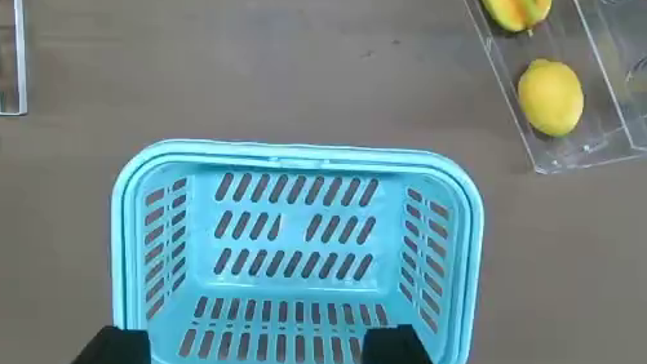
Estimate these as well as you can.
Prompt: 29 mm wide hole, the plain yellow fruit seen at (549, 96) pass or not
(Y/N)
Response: N.

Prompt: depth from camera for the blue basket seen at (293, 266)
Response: 622 mm.

